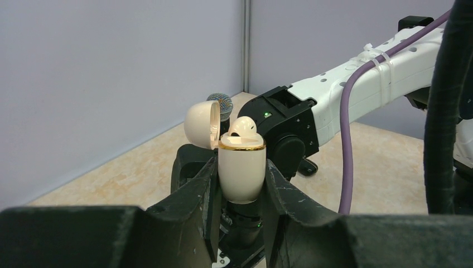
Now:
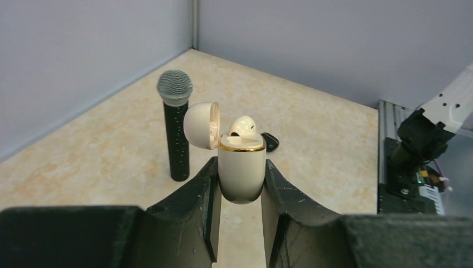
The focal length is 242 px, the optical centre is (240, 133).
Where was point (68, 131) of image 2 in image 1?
[138, 152]
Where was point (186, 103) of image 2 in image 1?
[227, 118]
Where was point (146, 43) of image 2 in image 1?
[204, 86]
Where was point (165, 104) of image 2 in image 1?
hidden
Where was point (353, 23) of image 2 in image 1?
hidden
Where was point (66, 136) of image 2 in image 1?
[136, 155]
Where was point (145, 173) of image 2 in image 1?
hidden
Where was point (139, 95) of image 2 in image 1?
hidden
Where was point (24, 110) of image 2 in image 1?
[110, 133]
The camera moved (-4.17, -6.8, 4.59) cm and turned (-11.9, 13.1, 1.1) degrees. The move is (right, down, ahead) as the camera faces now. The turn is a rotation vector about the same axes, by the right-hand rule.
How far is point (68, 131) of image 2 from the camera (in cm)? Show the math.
Match in image 1: (138, 152)
Lens distortion: small
Without the rotation = (138, 152) rotated by (11.9, -13.1, -1.1) degrees = (64, 103)
Disparity in y = 103 − 131 = -28 px
Pixels from centre = 103 − 133 = -30 px
Depth = (focal length × move down − pixels from centre × move ahead) ÷ disparity = (242 × (-6.8) − (-30) × 4.59) ÷ (-28) = (-1645.6 − (-137.7)) ÷ (-28) = -1507.9 ÷ (-28) = 53.9 cm
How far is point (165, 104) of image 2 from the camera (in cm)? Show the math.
Match in image 1: hidden, so can't triangulate
Estimated depth ≈ 36.2 cm
